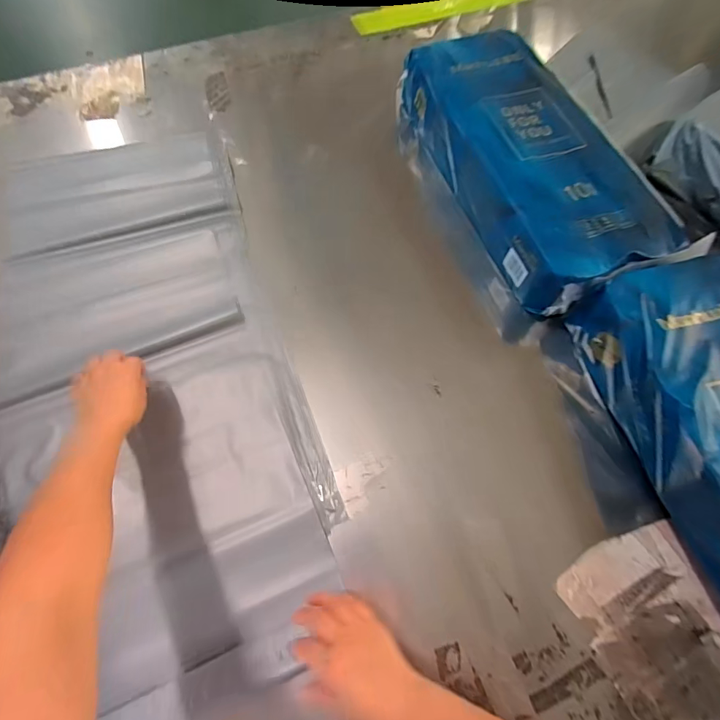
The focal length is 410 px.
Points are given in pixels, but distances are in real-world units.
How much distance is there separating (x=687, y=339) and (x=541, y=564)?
336 mm

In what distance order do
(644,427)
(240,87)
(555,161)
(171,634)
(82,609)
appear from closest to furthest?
(82,609) < (171,634) < (644,427) < (555,161) < (240,87)

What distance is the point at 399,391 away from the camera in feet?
2.170

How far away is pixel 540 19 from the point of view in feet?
3.126

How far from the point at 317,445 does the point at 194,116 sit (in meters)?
0.690

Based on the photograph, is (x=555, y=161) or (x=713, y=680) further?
(x=555, y=161)

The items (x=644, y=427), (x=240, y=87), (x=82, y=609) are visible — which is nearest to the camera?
(x=82, y=609)

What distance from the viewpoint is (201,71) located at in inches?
33.61

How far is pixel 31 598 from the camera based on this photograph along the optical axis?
0.266 m

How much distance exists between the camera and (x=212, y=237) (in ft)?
2.260

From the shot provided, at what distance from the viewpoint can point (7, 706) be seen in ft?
0.740

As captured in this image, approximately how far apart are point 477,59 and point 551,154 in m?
0.240

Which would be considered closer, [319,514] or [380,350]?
[319,514]

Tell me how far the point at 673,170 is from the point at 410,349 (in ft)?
1.854

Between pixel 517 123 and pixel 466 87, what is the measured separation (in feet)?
0.359

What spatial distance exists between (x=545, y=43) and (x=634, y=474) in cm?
92.5

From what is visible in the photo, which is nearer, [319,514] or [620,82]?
[319,514]

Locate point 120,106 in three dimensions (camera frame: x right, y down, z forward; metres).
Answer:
(-0.467, -0.494, 0.806)

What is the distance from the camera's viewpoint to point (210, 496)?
527 mm

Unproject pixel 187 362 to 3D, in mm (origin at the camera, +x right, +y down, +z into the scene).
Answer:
(-250, 4, 597)

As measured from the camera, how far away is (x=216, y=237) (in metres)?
0.690

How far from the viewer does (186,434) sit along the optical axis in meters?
0.555

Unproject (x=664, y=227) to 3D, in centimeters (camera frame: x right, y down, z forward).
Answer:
(42.9, -18.7, 58.1)
